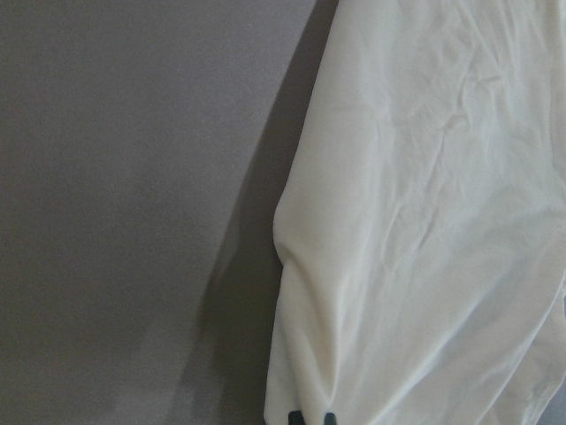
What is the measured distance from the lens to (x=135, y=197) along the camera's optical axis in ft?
0.459

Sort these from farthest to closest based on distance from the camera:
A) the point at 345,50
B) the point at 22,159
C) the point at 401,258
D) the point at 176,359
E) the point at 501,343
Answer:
1. the point at 501,343
2. the point at 401,258
3. the point at 345,50
4. the point at 176,359
5. the point at 22,159

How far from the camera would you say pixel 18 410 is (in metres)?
0.121

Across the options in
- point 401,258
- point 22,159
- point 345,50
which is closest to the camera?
point 22,159

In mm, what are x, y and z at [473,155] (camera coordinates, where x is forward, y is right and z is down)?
(246, 114, -36)

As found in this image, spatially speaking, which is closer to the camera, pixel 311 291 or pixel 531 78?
pixel 311 291

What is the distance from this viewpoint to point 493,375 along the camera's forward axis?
0.262 m

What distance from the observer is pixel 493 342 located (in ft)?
0.867

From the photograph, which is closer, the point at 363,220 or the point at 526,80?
the point at 363,220

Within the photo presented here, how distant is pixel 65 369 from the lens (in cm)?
12.8

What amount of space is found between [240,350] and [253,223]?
0.167 feet

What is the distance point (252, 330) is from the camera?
0.551ft

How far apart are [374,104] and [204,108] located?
8.0 cm

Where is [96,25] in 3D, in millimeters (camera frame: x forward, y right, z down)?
(131, -60, -61)

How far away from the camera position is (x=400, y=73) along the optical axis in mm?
201

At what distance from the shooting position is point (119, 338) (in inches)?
5.42

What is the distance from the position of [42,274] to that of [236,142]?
8.0cm

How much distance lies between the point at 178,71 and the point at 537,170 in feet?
0.883

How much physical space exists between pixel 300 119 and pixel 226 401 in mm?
120

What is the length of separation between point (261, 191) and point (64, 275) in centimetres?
7.7

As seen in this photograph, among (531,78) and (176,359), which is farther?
(531,78)

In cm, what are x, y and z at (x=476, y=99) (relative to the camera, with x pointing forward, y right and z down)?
(24.5, 11.5, -6.9)

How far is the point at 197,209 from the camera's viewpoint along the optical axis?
0.501 ft
